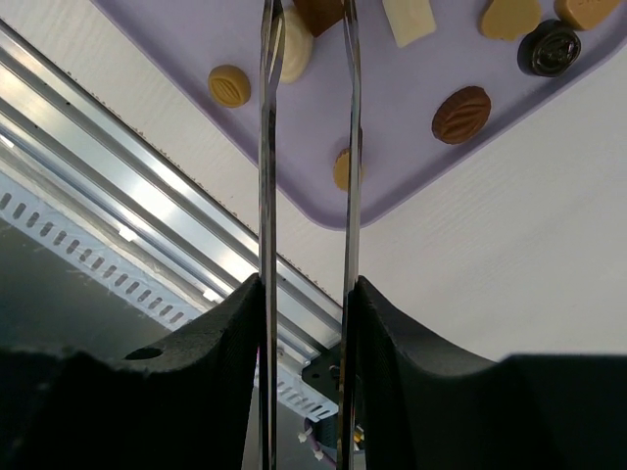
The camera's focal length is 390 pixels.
Prompt: How far must I push the gripper forward so the fingertips line up with the tan chocolate at x=507, y=20? Tell me briefly.
Response: 12.3 cm ahead.

Prompt: Which way is the tan chocolate at x=507, y=20 from the fingertips, left or right, and how far? Tell me briefly.
Response: Close to 9.9 cm to the right.

Prompt: Is the target, the small brown chocolate at x=462, y=115, left or right of where the fingers are? Tell me briefly.
Response: The answer is right.

Prompt: i need the depth for the small brown chocolate at x=462, y=115
Tell me briefly.
Response: It's about 21.7 cm away.

